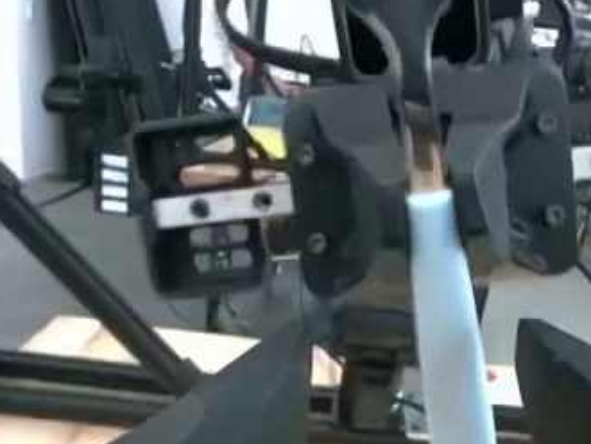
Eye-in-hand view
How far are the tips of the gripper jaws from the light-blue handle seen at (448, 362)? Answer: 0.009 m
